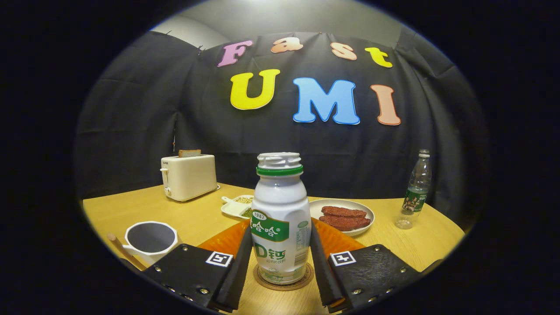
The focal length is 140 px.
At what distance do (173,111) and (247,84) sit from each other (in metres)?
0.875

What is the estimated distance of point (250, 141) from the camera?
825mm

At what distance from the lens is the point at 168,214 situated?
0.301 metres

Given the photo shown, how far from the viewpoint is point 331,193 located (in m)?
0.751

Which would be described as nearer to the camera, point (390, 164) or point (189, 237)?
point (189, 237)

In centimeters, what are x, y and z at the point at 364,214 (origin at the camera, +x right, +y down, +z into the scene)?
(22.4, 16.3, 33.0)

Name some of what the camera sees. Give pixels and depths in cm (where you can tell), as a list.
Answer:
- wooden table (197, 215): 33.7 cm
- round coaster (284, 286)
- white juice bottle (280, 218): 9.6 cm

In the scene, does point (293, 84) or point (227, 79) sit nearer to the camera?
point (293, 84)

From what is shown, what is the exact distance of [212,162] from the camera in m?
0.577

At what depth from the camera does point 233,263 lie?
0.063 m

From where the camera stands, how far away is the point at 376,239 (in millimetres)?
230

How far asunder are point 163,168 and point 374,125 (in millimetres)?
1026

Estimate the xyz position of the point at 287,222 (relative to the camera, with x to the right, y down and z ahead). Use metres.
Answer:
(0.003, 0.050, 0.097)

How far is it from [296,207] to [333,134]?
2.278ft

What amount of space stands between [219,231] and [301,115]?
0.703 meters

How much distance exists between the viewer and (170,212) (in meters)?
0.315

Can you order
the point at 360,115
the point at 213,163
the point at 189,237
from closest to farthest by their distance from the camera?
the point at 189,237 < the point at 213,163 < the point at 360,115

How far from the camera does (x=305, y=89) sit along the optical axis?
707 millimetres
